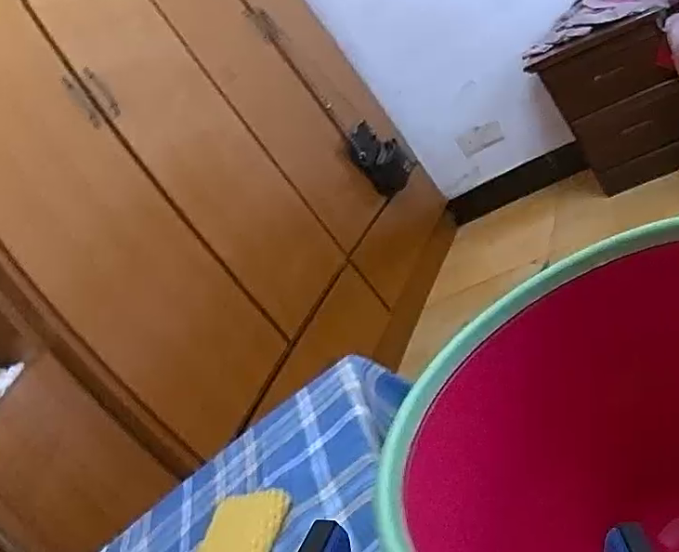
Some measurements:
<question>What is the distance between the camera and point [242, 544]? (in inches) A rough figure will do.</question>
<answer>About 14 inches</answer>
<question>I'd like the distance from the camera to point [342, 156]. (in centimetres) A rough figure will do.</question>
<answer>About 187 centimetres</answer>
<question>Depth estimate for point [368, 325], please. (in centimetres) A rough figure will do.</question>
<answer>About 163 centimetres</answer>
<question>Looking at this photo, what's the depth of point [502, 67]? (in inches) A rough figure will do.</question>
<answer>About 78 inches</answer>
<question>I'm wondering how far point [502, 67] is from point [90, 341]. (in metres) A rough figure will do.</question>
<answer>About 1.68 metres</answer>
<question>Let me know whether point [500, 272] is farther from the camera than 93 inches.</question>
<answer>Nope</answer>
